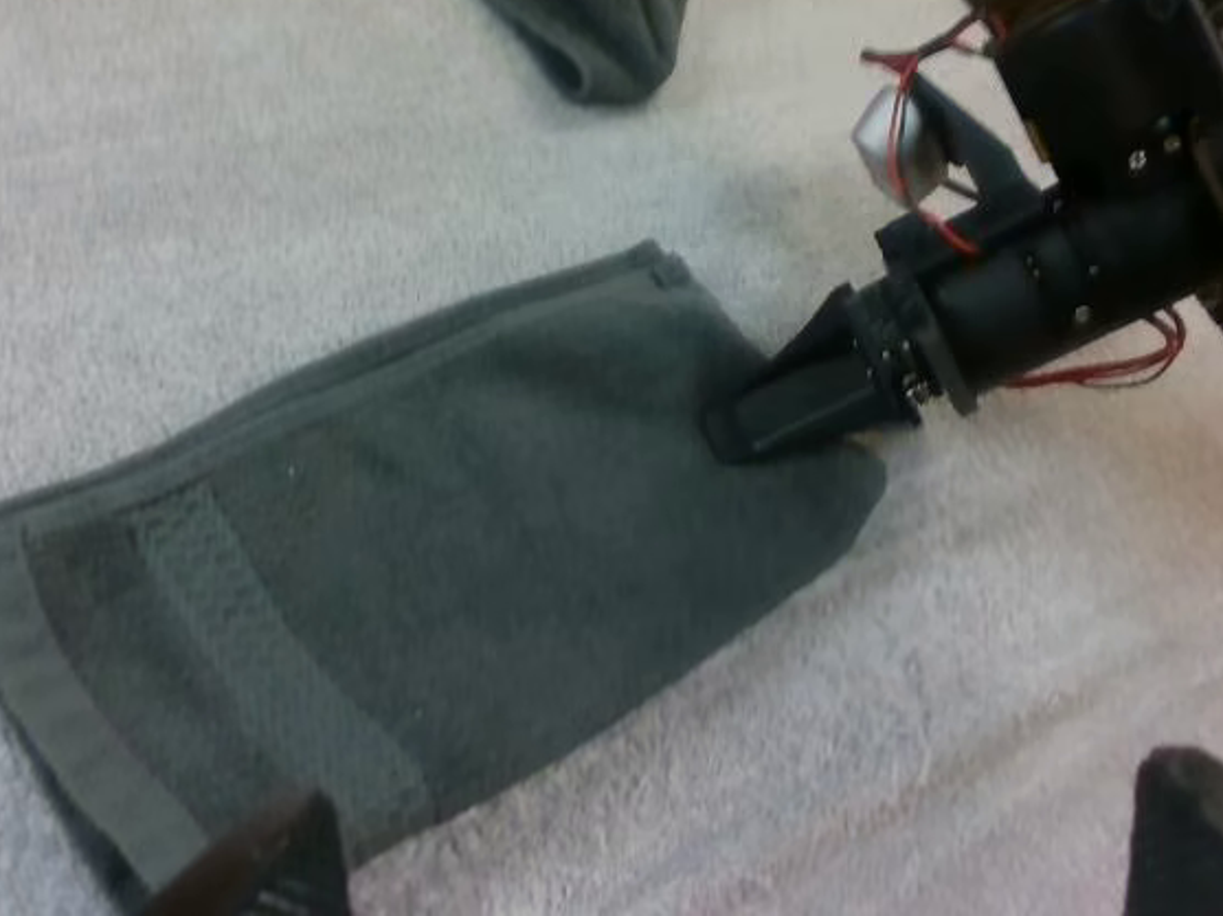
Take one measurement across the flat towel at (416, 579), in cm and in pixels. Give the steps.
True size ≈ 20.9 cm
Edges: (29, 747), (707, 453)
Size in the image = √((707 - 29)² + (747 - 453)²) = 739 px
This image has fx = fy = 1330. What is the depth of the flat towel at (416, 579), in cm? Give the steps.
Depth = focal length × true size / size in the image = 1330 × 20.9 / 739 = 37.6 cm
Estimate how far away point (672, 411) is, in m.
0.431
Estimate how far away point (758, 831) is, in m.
0.368
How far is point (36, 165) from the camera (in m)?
0.383
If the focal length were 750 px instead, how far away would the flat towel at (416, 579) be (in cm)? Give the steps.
Depth = focal length × true size / size in the image = 750 × 20.9 / 739 = 21.2 cm
